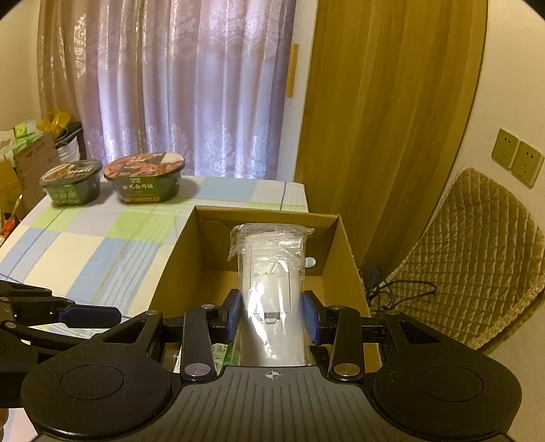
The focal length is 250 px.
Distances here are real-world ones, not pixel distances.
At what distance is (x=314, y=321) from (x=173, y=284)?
223 mm

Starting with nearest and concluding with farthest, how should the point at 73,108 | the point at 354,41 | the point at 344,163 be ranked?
the point at 354,41 → the point at 344,163 → the point at 73,108

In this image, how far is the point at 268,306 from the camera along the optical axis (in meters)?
0.131

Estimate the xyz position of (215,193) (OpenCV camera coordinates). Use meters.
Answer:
(-0.140, -0.104, 0.624)

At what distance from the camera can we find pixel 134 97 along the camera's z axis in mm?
1186

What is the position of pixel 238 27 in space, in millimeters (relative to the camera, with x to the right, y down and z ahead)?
(-175, -1112, 1011)

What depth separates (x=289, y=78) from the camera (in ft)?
2.682

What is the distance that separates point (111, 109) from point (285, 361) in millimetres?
1718

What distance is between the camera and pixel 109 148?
1.385 metres

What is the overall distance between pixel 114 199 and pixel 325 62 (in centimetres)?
62.6

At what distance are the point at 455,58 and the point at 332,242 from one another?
2.109 ft

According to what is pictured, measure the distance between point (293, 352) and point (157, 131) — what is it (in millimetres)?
1618

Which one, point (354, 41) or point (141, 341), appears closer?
point (141, 341)

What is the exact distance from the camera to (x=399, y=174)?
67.1cm

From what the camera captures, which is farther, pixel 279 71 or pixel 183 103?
pixel 183 103

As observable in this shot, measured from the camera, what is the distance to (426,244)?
2.203ft

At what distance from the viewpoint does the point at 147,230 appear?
493 mm

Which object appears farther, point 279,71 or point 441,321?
point 279,71

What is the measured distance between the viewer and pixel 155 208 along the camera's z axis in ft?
1.829

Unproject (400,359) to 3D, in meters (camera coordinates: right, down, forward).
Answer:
(0.035, 0.034, 0.057)

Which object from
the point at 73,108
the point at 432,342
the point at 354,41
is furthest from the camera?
the point at 73,108

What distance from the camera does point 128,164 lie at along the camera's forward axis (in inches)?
21.11

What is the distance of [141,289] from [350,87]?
627mm
